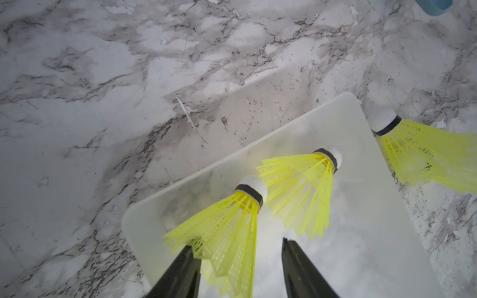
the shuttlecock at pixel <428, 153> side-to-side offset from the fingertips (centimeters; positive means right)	19.5
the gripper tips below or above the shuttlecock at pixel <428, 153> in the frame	below
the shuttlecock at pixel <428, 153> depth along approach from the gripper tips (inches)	3.6
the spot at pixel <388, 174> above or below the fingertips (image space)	above
